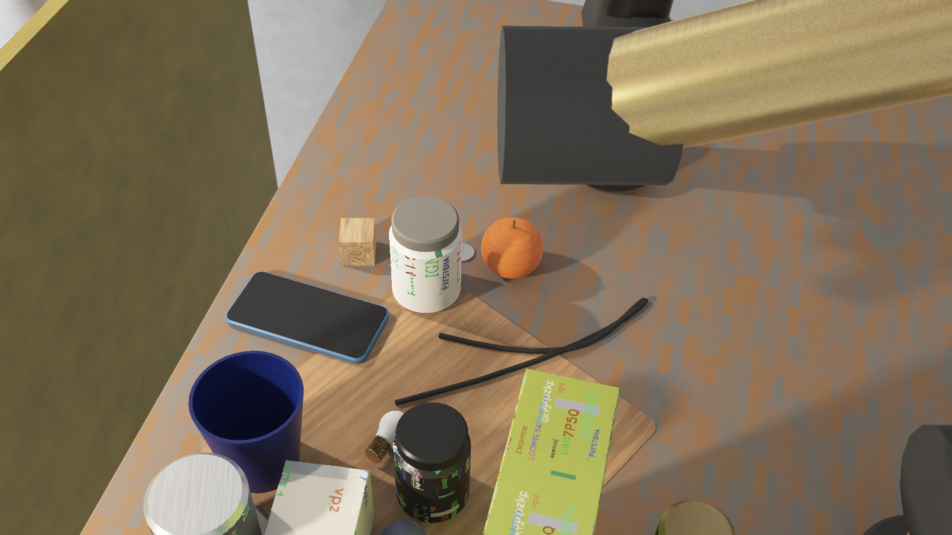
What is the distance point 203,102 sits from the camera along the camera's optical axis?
1.430 meters

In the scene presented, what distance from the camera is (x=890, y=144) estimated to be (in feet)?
3.859

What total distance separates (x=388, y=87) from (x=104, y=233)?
0.391 metres

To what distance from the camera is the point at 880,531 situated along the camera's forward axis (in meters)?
0.795

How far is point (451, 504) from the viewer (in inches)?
31.91

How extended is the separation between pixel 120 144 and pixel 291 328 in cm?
43.1

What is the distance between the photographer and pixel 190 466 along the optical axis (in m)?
0.735

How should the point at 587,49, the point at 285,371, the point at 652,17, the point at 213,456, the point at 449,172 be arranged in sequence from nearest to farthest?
1. the point at 587,49
2. the point at 213,456
3. the point at 285,371
4. the point at 652,17
5. the point at 449,172

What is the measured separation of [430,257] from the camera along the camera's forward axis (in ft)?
3.021

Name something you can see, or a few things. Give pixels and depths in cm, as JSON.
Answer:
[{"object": "bulb", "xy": [384, 437], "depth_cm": 85.9}]

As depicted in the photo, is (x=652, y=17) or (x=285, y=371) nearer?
(x=285, y=371)

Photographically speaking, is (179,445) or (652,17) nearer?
(179,445)

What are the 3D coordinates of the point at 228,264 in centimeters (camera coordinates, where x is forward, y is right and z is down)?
(163.4, -40.0, -0.5)

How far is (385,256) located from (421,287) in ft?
0.328

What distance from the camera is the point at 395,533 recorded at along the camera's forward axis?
0.779 m

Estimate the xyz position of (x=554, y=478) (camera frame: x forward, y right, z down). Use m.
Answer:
(0.611, 0.047, 0.128)

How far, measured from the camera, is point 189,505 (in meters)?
0.713

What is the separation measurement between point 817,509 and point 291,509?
0.435m
